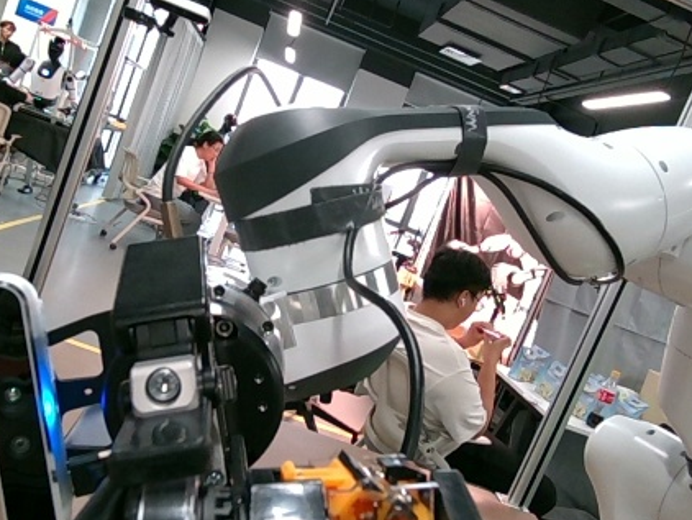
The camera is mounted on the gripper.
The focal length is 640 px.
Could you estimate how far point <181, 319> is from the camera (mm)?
163 millimeters
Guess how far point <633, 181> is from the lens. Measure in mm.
496 millimeters
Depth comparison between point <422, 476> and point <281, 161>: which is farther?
point <281, 161>
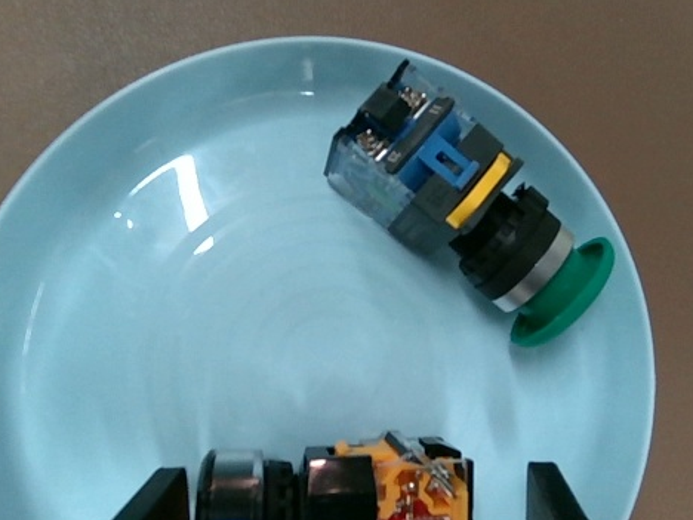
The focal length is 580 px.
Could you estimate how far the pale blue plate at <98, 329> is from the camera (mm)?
164 millimeters
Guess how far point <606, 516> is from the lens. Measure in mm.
157 millimeters
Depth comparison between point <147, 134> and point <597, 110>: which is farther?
point <597, 110>
